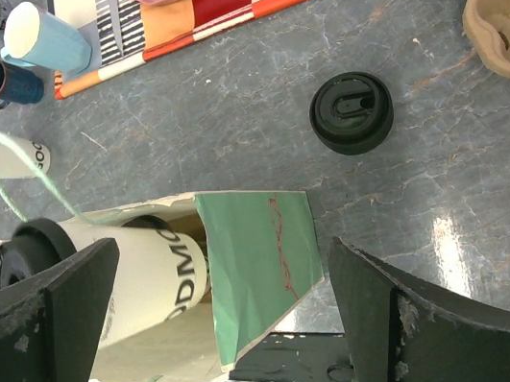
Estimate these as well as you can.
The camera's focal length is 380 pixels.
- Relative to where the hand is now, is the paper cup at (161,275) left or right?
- The paper cup at (161,275)? left.
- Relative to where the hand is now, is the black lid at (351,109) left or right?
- The black lid at (351,109)? right.
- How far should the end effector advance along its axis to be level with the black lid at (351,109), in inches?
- Around 10.0 inches to go.
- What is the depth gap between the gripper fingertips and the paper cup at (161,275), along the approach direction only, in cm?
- It's 3.9 centimeters.
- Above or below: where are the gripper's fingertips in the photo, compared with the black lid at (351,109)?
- In the photo, the gripper's fingertips are below the black lid at (351,109).
